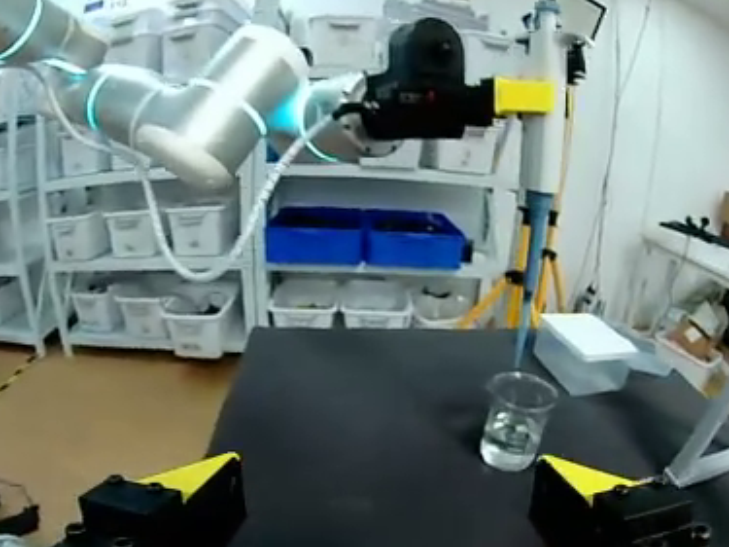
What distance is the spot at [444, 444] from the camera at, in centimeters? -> 39.4 centimeters, roughly.
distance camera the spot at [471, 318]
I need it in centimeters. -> Roughly 179.4 centimeters from the viewpoint.
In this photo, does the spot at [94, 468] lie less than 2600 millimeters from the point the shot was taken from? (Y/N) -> Y.
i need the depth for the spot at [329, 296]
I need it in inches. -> It's about 81.4 inches away.
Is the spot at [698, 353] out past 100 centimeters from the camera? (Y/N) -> Y.
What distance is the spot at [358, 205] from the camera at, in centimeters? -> 226.6 centimeters.
